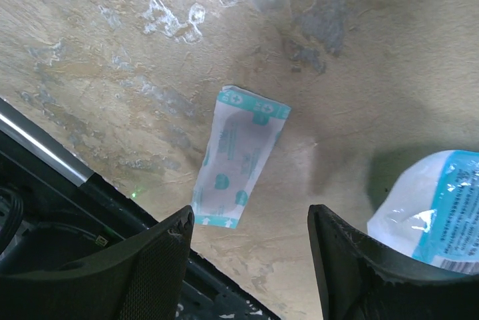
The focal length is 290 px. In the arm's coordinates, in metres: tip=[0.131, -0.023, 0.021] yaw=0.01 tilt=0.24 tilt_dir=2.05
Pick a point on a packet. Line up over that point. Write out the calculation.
Packet: pixel (249, 116)
Going straight down, the gripper lands at: (260, 191)
Offset right in the image ≈ -0.004 m
Offset up in the image ≈ 0.048 m
Image right, in the arm's axes = (cos(yaw), sin(yaw)) = (cos(0.01), sin(0.01)) = (1.000, 0.010)
Image up, in the arm's axes = (-sin(yaw), cos(yaw)) = (-0.010, 1.000)
Move = offset right × image right + offset up × image up = -0.004 × (1.000, 0.010) + 0.048 × (-0.010, 1.000) = (-0.004, 0.048) m
New position = tip + move = (0.131, -0.023) + (-0.004, 0.048) = (0.127, 0.025) m
Distance to move = √((-0.004)² + 0.048²) = 0.048 m
Lined up before the move (within 0.02 m)? 0.048 ≥ 0.02, so no
